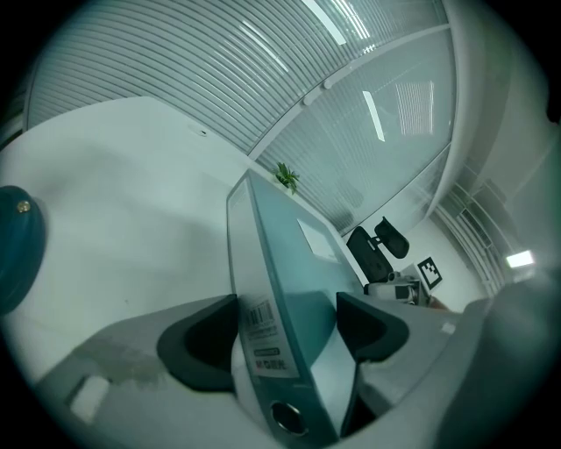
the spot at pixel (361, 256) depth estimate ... 88.3 centimeters.
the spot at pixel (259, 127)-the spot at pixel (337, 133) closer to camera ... The spot at pixel (259, 127).
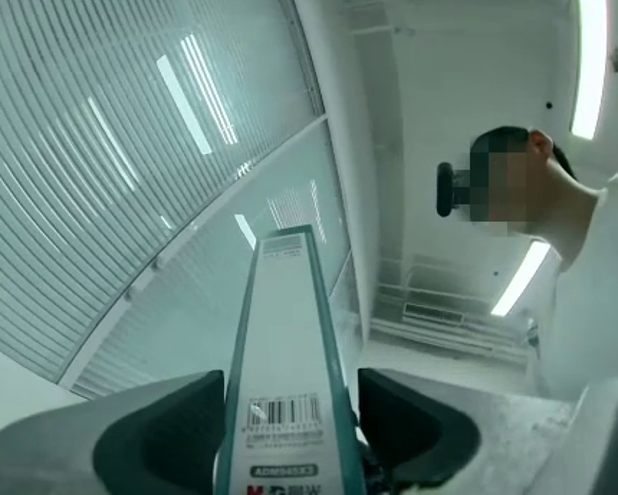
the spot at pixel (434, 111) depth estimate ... 156.7 centimeters.
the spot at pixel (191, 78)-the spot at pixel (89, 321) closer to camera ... The spot at pixel (89, 321).
